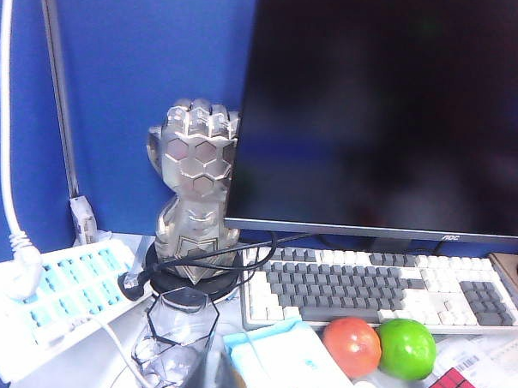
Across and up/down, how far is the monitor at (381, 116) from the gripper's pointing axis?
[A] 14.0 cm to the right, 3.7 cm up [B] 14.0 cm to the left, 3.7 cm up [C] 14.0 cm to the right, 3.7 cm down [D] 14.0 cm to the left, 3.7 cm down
C
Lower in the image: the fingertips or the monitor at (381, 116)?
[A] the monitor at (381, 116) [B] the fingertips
B
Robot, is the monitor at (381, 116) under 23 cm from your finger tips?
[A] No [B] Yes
A
